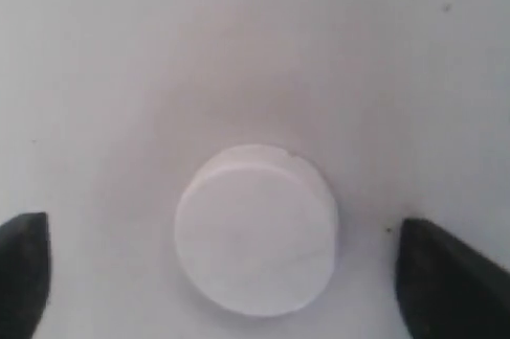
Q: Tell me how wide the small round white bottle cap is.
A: Roughly 38 mm.
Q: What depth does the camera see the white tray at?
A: Roughly 119 mm.
